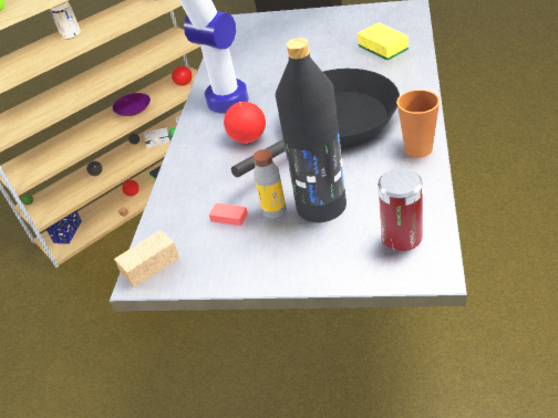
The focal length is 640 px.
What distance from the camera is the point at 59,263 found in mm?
2343

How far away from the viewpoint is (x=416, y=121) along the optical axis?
1.09 m

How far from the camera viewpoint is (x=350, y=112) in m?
1.28

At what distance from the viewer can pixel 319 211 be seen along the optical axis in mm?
1052

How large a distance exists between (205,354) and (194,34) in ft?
3.45

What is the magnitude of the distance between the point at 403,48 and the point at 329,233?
1.927 ft

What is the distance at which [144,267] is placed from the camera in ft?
3.35

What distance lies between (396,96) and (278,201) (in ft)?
1.15

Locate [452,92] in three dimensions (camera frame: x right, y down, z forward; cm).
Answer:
(76.2, -51.4, 276.2)

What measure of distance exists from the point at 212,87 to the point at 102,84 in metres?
0.97

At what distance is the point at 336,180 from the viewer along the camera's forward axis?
1.02m

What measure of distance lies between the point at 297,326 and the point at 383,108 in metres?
0.91

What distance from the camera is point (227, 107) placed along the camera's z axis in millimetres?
1343

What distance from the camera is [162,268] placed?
3.430 ft

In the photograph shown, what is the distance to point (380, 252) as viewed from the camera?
998 mm

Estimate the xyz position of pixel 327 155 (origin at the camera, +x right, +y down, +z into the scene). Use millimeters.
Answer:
(75, -83, 979)

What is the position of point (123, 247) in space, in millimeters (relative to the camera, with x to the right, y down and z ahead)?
(-569, 140, 2361)
